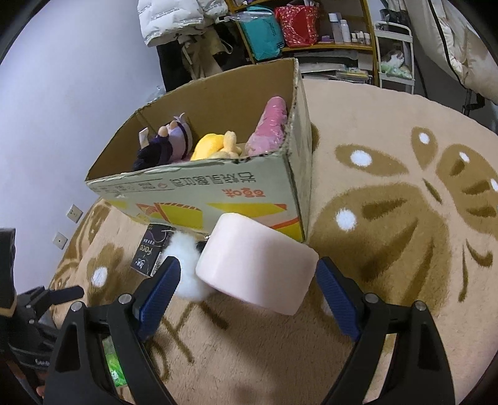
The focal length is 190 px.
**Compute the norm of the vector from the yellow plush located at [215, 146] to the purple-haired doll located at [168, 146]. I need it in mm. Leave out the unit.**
97

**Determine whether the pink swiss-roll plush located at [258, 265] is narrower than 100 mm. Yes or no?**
yes

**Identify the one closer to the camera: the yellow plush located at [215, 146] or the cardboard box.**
cardboard box

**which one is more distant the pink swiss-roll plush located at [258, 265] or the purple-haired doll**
purple-haired doll

